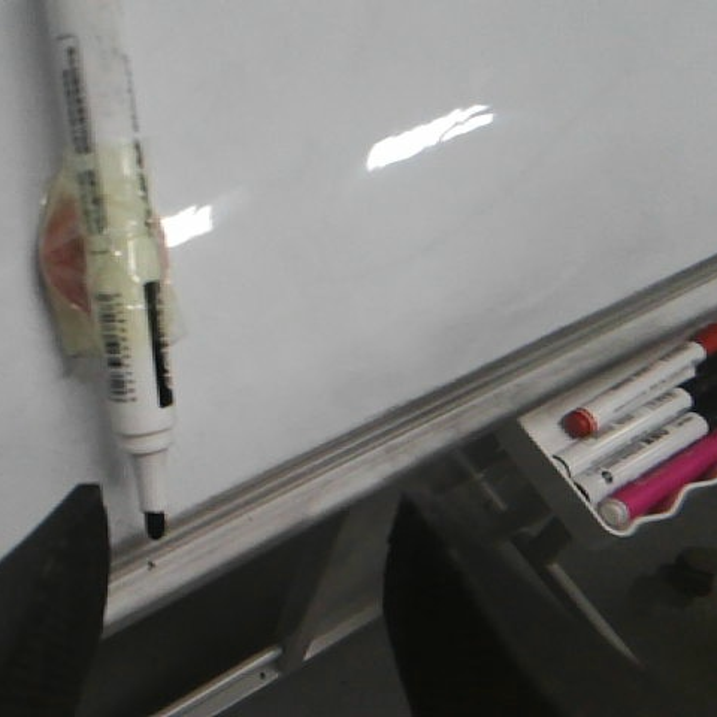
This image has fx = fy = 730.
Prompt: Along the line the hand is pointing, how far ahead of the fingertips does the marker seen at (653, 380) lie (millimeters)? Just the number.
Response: 295

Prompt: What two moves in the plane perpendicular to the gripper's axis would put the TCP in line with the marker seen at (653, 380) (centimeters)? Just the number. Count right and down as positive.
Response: (23.7, 10.8)

